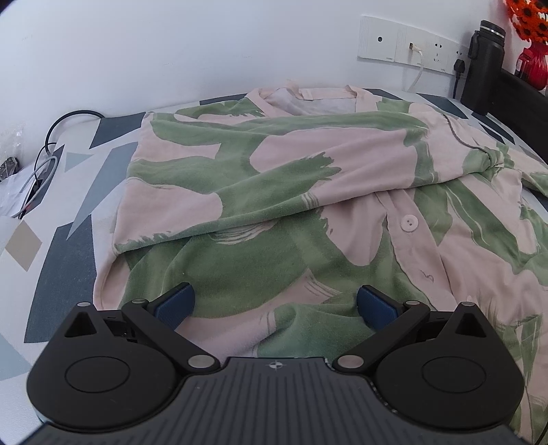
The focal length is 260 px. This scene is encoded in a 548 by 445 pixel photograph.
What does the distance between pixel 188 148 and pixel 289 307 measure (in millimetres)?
188

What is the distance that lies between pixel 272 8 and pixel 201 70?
0.156 m

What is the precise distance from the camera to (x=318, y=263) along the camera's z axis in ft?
0.513

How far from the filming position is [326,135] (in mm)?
245

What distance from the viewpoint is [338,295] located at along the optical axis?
0.480 feet

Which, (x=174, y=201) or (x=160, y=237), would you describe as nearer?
(x=160, y=237)

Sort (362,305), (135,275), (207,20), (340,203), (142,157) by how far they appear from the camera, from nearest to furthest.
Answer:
(362,305), (135,275), (340,203), (142,157), (207,20)

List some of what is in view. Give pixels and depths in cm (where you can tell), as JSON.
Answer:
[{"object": "shirt", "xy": [274, 192], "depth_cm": 18.8}, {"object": "white wall", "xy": [171, 45], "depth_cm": 29.9}, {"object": "white button", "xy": [408, 223], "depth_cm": 18.0}, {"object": "black flask", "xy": [485, 65]}]

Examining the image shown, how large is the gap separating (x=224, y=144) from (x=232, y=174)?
0.049 meters

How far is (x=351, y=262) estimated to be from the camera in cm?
15.8

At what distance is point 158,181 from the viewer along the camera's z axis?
20.5 centimetres

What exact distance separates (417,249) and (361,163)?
0.093 meters

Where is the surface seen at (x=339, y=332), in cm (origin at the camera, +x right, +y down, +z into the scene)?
(3.4, 5.5, 12.3)

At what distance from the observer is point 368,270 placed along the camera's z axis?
15.5 centimetres

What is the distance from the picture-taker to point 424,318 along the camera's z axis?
7.9 centimetres

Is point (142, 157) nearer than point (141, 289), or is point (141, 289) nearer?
point (141, 289)

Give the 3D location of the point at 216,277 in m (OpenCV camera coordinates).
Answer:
(-0.035, 0.030, 0.151)

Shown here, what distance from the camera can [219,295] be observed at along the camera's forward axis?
147mm
